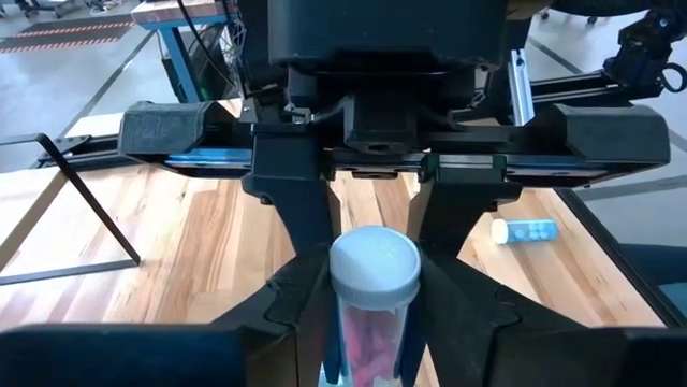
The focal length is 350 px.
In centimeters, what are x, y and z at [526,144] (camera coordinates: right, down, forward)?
(6.6, -1.9, 12.6)

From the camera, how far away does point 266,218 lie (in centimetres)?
44.3

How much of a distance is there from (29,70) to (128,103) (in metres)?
1.407

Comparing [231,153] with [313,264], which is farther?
[231,153]

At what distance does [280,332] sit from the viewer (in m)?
0.054

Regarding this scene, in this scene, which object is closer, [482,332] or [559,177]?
[482,332]

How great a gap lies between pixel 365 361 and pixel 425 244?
0.145 ft

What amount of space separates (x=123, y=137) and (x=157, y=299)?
0.294 meters

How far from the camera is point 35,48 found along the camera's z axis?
3.429 metres

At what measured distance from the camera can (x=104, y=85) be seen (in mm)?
2712

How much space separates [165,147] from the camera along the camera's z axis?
13.2 cm

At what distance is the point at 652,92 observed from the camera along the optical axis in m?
0.554

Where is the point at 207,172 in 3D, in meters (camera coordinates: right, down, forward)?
(-0.059, -0.010, 0.147)

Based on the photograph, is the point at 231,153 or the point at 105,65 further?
the point at 105,65

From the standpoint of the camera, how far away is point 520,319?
0.061 metres

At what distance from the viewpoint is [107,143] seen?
57.4 centimetres

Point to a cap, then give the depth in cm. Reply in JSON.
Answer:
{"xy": [373, 258], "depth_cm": 9.8}
